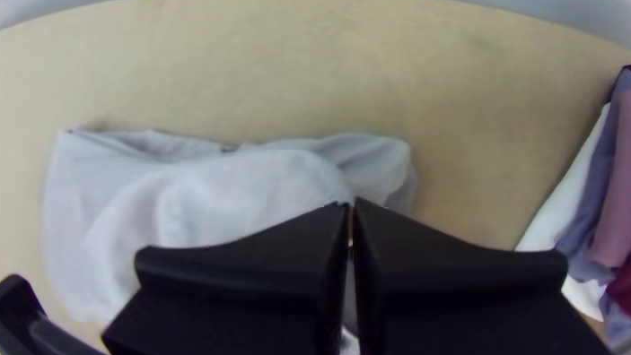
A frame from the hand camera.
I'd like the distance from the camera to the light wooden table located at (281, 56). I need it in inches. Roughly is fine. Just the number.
8
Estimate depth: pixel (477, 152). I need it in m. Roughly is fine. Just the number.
0.20
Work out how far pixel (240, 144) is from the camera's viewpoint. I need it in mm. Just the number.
214
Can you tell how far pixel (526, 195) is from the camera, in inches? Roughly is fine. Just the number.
8
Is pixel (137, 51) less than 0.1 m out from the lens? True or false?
false
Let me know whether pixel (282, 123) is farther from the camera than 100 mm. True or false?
true
